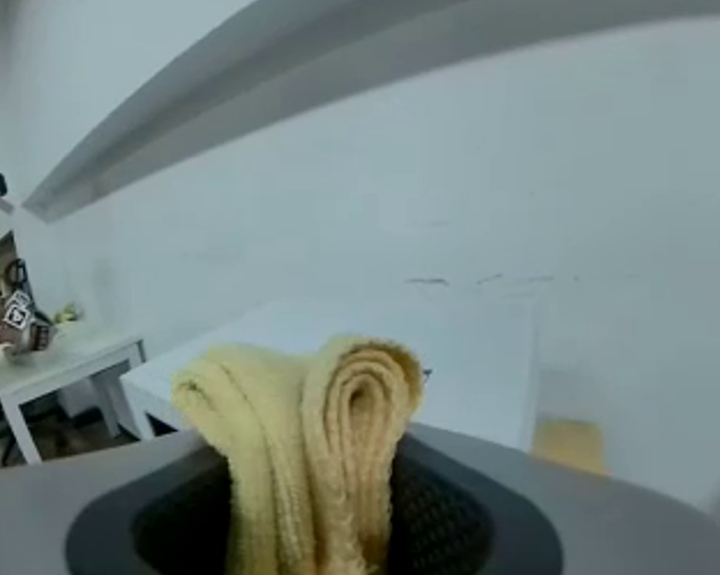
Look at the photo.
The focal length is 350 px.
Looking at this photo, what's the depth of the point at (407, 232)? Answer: Looks like 0.600 metres.
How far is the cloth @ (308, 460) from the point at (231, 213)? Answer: I get 0.817 metres.
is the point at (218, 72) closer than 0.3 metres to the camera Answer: nope
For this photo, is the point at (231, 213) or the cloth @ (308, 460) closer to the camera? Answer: Pretty sure it's the cloth @ (308, 460).
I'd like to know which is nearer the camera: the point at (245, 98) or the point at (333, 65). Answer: The point at (333, 65) is closer to the camera.
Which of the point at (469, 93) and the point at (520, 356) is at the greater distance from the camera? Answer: The point at (469, 93) is the more distant one.
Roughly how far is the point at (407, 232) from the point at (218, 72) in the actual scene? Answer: Somewhere around 0.583 metres.
